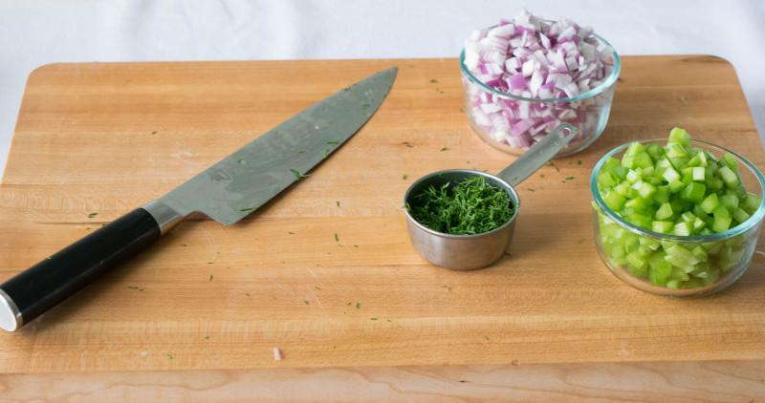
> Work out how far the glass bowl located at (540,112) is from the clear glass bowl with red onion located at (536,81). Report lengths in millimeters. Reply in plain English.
The distance separating the glass bowl located at (540,112) and the clear glass bowl with red onion located at (536,81) is roughly 19 mm.
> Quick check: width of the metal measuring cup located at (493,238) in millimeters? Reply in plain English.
From the image, the width of the metal measuring cup located at (493,238) is estimated at 54 mm.
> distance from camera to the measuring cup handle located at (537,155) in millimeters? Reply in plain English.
The image puts the measuring cup handle located at (537,155) at a depth of 694 mm.
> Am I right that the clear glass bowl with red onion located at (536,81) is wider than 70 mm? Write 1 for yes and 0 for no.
1
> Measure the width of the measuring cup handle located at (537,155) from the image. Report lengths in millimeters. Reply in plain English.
The breadth of the measuring cup handle located at (537,155) is about 12 mm.
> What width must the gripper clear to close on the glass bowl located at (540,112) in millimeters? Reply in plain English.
The estimated width of the glass bowl located at (540,112) is 88 mm.
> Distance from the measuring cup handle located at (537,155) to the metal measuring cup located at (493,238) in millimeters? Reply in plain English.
Straight-line distance, the metal measuring cup located at (493,238) to the measuring cup handle located at (537,155): 74 mm.
